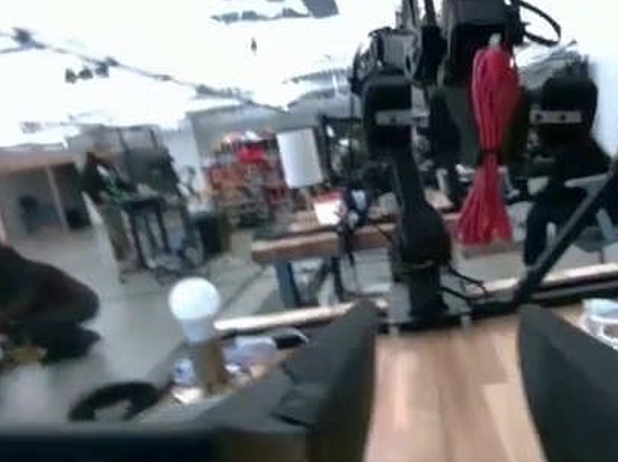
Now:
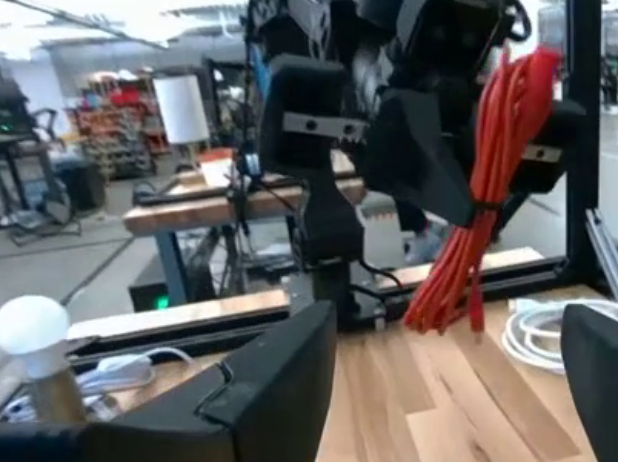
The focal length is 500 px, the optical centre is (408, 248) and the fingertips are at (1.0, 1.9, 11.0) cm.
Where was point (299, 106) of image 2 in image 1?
[385, 106]
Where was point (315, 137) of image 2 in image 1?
[397, 127]
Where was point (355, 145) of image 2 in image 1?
[422, 131]
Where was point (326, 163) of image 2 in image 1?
[405, 148]
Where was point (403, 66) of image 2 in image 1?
[449, 70]
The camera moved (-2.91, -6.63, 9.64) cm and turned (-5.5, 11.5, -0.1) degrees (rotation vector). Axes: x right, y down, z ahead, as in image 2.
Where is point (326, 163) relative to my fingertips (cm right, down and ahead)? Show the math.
Match in image 1: (405, 148)
Lens distortion: small
Corrected for the turn = (405, 148) rotated by (5.5, -11.5, 0.1) degrees = (302, 94)
Shift in y = 94 − 163 = -69 px
Pixels from centre = 94 − 248 = -154 px
Depth = (focal length × move down − pixels from centre × move ahead) / shift = (500 × (-6.63) − (-154) × 9.64) / (-69) = (-3315 − (-1484.56)) / (-69) = -1830.44 / (-69) = 26.5 cm
Right of the camera = (x − centre x) × depth / focal length = (326 − 408) × 26.5 / 500 = -4.3 cm
Down from the camera = (y − centre y) × depth / focal length = (163 − 248) × 26.5 / 500 = -4.5 cm
From the fingertips = (right, down, depth) − fingertips = (-4.3, -4.5, 26.5) − (1.0, 1.9, 11.0) = (-5.3, -6.4, 15.5) cm
If I closed now, would that point be between the fingertips? no
